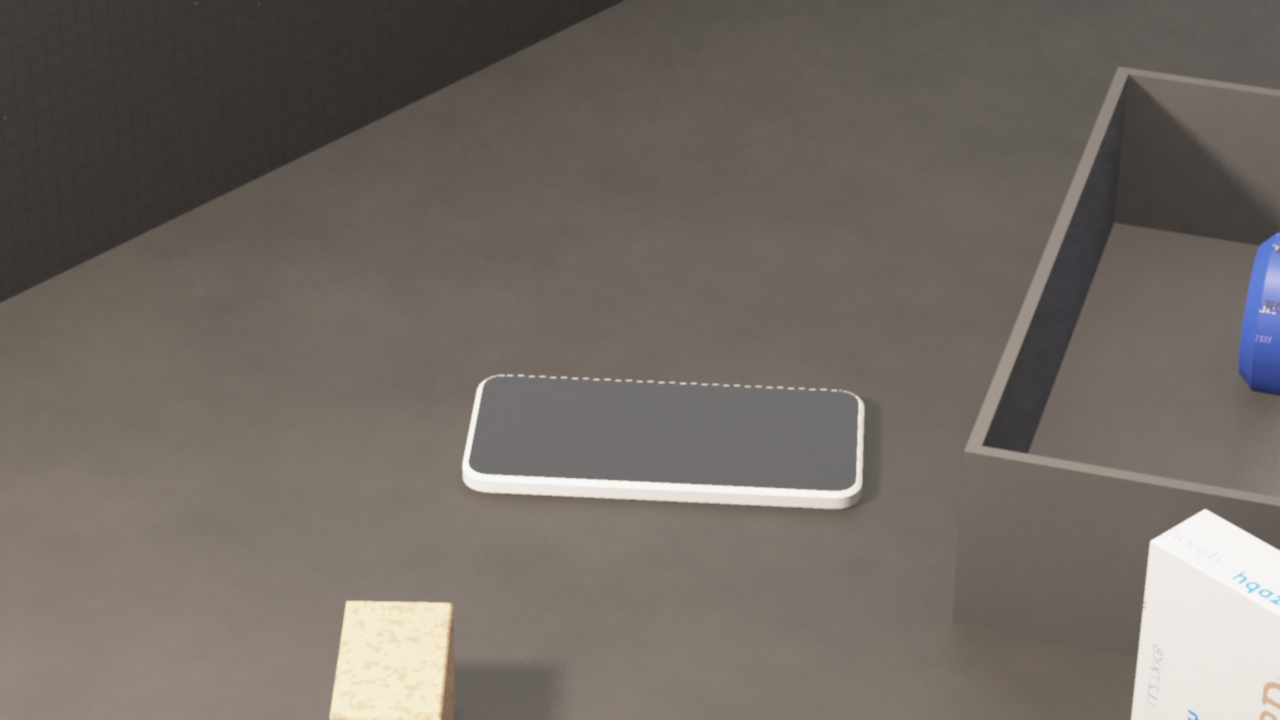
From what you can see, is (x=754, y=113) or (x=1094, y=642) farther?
(x=754, y=113)

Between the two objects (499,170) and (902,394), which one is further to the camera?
(499,170)

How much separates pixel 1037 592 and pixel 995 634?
0.024 meters

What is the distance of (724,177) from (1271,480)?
0.311 meters

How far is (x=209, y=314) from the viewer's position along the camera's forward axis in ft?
4.832

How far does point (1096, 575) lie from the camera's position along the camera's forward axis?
127.2 centimetres

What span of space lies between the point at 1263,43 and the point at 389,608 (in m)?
0.634

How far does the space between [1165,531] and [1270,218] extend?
0.297 meters

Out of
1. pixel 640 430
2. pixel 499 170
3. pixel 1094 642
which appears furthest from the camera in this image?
pixel 499 170

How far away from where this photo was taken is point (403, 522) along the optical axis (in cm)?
135.1

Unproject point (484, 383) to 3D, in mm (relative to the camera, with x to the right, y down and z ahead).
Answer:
(-61, 9, 1416)

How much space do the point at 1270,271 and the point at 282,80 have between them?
1.798 feet

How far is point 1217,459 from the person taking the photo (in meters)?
1.386

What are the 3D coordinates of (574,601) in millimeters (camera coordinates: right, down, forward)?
(-24, 88, 1310)

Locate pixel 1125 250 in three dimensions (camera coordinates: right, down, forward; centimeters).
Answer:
(20.5, -4.6, 151.7)

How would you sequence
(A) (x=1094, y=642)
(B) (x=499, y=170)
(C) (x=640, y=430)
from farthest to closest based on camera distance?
(B) (x=499, y=170) > (C) (x=640, y=430) > (A) (x=1094, y=642)

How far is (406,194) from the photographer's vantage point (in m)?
1.557

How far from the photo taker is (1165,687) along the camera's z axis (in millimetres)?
1220

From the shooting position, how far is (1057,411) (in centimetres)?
141.3

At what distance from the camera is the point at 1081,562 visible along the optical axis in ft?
4.170

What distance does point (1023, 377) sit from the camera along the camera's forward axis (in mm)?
1340

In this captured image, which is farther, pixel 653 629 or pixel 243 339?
pixel 243 339

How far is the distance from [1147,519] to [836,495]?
0.145 meters
